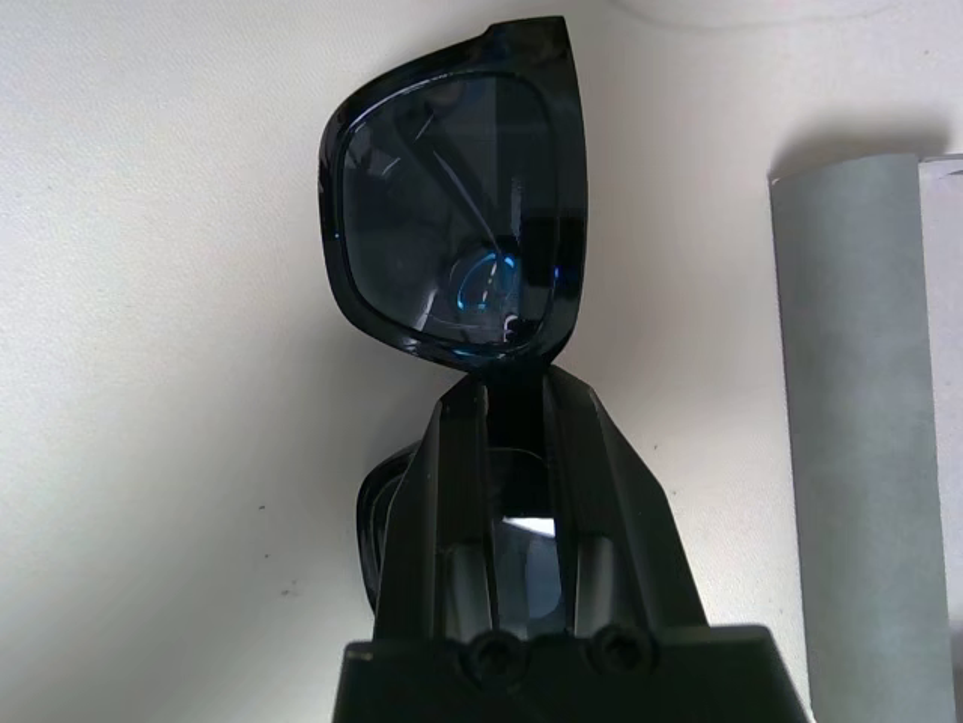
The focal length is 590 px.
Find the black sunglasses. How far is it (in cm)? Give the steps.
Location: (450, 226)
Opposite edges: (438, 51), (473, 370)
Span in pixels = sqrt((473 - 438)**2 + (370 - 51)**2) = 321 px
Real span ~ 6.4 cm
Depth = focal length * real span / span in pixels = 590 * 6.4 / 321 = 11.8 cm
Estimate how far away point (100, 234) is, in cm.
12.8
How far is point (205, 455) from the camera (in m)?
0.133
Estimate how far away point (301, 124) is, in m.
0.135
